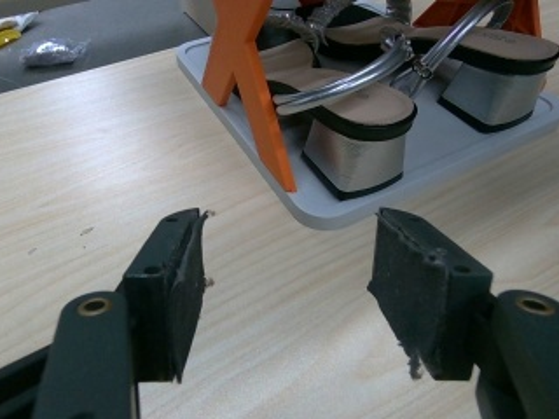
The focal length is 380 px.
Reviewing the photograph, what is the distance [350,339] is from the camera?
0.630 feet

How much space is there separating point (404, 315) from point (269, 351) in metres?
0.11

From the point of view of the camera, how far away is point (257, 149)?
25.5cm

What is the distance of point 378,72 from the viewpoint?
0.579ft

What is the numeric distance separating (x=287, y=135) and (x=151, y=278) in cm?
22.4

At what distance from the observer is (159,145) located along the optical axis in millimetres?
287

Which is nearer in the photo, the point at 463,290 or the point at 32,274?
the point at 463,290

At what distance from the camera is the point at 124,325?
0.06 m

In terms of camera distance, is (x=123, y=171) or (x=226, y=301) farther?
(x=123, y=171)

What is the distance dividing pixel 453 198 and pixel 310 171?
0.10 meters

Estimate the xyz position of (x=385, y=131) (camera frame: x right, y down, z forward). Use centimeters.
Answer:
(5.6, -4.1, 20.4)

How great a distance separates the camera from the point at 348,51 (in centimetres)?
34.5

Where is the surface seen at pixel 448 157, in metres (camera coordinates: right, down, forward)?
(0.115, -0.035, 0.266)

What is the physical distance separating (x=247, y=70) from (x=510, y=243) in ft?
0.62

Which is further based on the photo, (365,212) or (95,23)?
(95,23)

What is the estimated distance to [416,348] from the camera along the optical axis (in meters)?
0.08

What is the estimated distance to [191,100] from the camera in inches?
12.88

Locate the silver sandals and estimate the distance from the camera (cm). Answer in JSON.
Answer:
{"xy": [358, 131], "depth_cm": 20.5}
